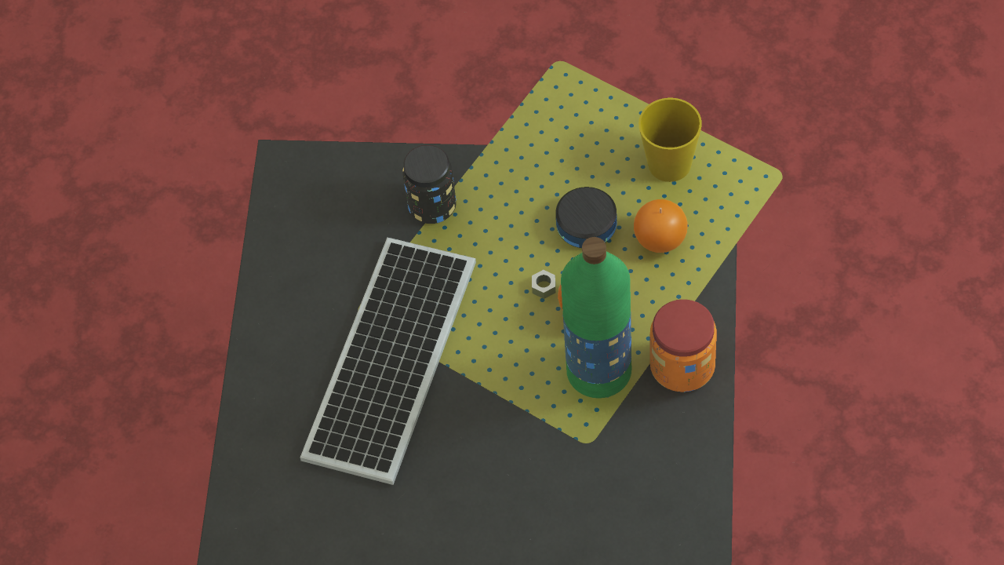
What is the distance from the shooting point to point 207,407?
4183mm

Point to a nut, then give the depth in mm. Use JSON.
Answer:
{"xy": [542, 278], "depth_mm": 3240}

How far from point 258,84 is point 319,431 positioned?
1554 millimetres

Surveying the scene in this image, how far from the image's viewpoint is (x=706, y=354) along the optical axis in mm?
3073

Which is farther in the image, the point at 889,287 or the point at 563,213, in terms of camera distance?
the point at 889,287

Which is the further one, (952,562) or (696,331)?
(952,562)

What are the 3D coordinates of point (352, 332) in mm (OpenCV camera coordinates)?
(-204, 68, 3205)

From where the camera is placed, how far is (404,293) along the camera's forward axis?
3.232 metres

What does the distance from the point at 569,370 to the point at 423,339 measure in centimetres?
21.1

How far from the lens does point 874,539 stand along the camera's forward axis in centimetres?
398.0

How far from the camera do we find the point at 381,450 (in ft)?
10.200

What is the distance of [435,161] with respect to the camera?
323.1cm

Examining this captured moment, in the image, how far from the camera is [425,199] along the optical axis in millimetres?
3247

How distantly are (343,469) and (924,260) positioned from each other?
1.541 meters

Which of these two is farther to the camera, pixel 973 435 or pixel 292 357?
pixel 973 435

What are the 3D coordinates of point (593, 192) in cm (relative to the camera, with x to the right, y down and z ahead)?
(12.8, -12.5, 327.7)

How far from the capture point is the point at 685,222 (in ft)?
10.584

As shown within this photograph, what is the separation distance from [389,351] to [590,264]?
394 millimetres
